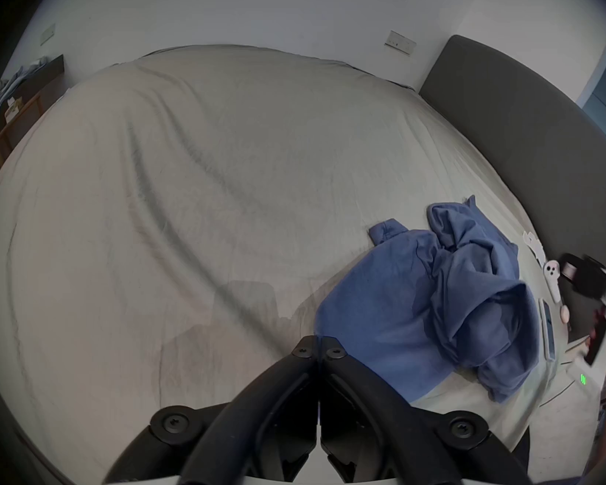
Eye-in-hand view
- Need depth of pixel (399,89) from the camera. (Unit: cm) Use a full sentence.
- The camera is separated from pixel (399,89) by 84.3 cm.
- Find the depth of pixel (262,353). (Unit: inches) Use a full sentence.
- The distance between the lens and pixel (262,353) is 6.0 in.
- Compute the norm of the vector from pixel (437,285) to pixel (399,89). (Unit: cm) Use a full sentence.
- The straight-line distance between pixel (437,285) and pixel (399,89) is 114.6 cm.
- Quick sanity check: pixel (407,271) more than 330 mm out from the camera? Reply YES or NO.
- NO
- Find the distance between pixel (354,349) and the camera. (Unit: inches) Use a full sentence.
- The range from the camera to pixel (354,349) is 6.1 in.
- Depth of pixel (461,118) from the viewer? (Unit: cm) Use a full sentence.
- The distance between the lens and pixel (461,118) is 69.7 cm.
